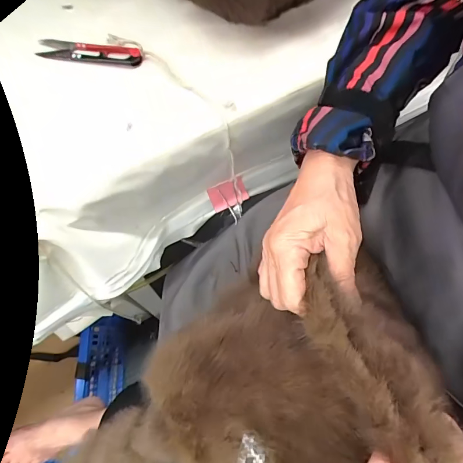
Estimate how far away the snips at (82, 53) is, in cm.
35.0
